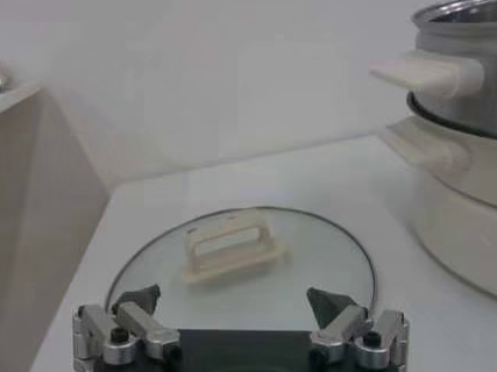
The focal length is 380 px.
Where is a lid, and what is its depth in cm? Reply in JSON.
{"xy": [235, 264], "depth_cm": 38.9}
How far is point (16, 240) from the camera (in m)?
0.75
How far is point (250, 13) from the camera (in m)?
0.58
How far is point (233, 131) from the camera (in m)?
0.67
